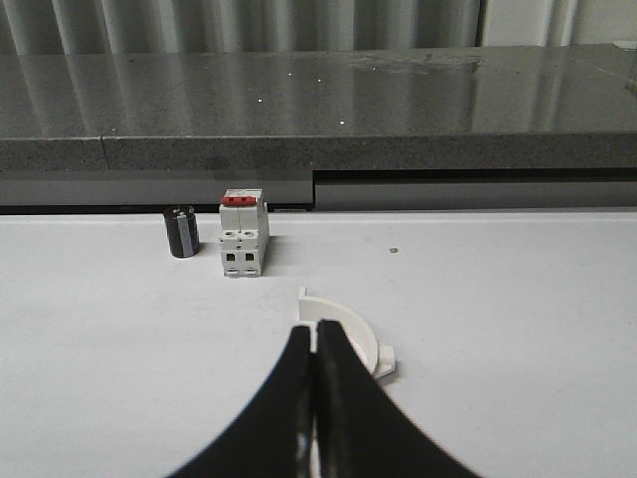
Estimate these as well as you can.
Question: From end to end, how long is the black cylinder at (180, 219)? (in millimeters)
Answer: about 52 millimetres

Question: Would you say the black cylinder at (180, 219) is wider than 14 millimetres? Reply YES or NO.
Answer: YES

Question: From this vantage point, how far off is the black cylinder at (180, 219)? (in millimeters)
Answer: about 477 millimetres

